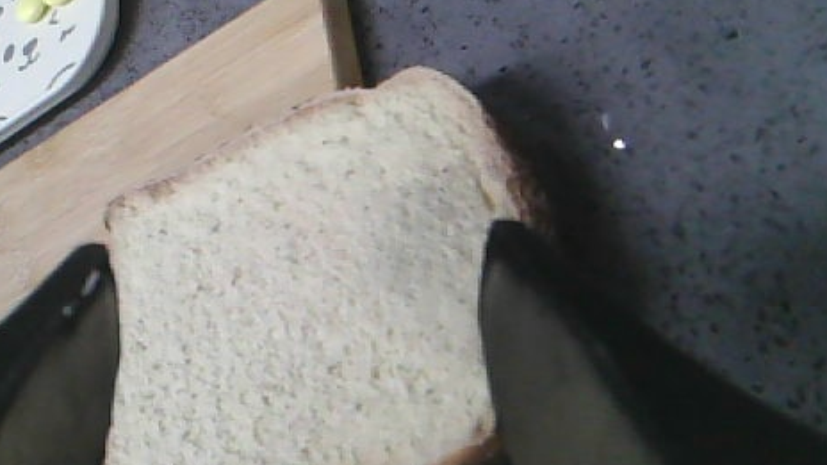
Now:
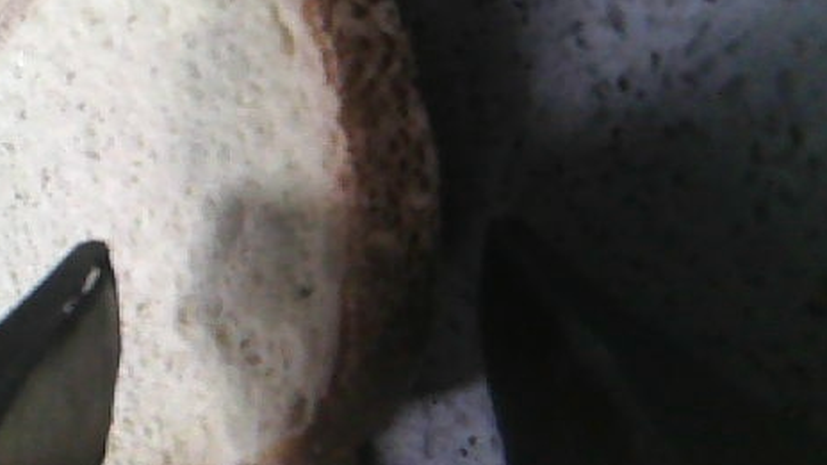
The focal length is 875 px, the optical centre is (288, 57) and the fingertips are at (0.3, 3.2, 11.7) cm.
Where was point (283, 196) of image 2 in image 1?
[477, 295]
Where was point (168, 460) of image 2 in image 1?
out of view
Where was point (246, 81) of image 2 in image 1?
[452, 221]
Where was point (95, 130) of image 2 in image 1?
[297, 244]
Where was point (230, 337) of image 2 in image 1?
[418, 387]
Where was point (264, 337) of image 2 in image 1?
[450, 386]
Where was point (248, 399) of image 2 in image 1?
[432, 426]
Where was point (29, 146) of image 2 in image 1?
[220, 252]
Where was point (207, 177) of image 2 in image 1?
[410, 280]
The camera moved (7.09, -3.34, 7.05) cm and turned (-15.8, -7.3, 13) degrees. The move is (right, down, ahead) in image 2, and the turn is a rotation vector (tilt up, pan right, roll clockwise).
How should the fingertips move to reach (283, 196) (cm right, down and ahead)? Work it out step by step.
Same point in image 1: (477, 295)
Lens distortion: small
Corrected for the turn = (477, 295) rotated by (15.8, 7.3, -13) degrees = (612, -7)
Disparity in x = 612 - 283 = 329 px
Pixels from centre = 612 - 288 = 324 px
Depth = (focal length · move right - pixels from centre · move ahead) / disparity = (875 · 7.09 - 324 · 7.05) / 329 = (6203.75 - 2284.2) / 329 = 3919.55 / 329 = 11.9 cm
Right of the camera = (x - centre x) · depth / focal length = (283 - 288) · 11.9 / 875 = -0.1 cm
Down from the camera = (y - centre y) · depth / focal length = (196 - 57) · 11.9 / 875 = 1.9 cm
From the fingertips = (right, down, depth) - fingertips = (-0.1, 1.9, 11.9) - (0.3, 3.2, 11.7) = (-0.4, -1.3, 0.2) cm
Is that point where the fingertips would close? maybe
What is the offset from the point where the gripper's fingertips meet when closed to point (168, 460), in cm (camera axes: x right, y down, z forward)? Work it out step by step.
Same point in image 1: out of view, so can't triangulate
Estimated depth ≈ 13.5 cm
Right of the camera = (x - centre x) · depth / focal length = (168 - 288) · 13.5 / 875 = -1.9 cm
Down from the camera = (y - centre y) · depth / focal length = (460 - 57) · 13.5 / 875 = 6.2 cm
From the fingertips = (right, down, depth) - fingertips = (-1.9, 6.2, 13.5) - (0.3, 3.2, 11.7) = (-2.2, 3.0, 1.8) cm
Is that point where the fingertips would close? no
